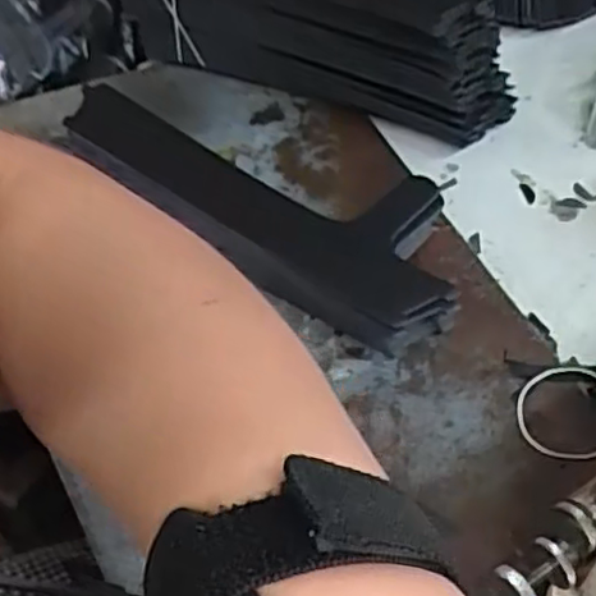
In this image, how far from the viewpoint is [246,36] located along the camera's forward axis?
0.54 m

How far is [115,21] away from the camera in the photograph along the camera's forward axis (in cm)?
61.1

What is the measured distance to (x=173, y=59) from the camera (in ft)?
1.87

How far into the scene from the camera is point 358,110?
541 millimetres

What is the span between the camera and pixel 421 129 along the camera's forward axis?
1.730 feet

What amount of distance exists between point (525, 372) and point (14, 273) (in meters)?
0.27

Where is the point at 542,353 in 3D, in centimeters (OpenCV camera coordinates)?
(13.2, 3.0, 42.5)

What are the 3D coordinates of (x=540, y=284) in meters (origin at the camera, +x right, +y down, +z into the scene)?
(0.138, -0.006, 0.455)

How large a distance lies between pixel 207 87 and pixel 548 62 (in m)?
0.23

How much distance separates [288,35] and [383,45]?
0.06 m

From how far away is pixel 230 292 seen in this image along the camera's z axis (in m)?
0.23

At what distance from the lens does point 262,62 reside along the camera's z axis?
0.55 meters

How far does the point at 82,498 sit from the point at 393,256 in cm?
19.5

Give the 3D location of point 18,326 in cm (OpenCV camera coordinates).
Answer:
(-7.7, 1.0, 23.5)

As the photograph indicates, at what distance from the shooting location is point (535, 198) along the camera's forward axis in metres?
0.50

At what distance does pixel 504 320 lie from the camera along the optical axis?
43.8cm

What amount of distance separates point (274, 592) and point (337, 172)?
0.40 m

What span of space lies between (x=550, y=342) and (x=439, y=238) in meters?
0.09
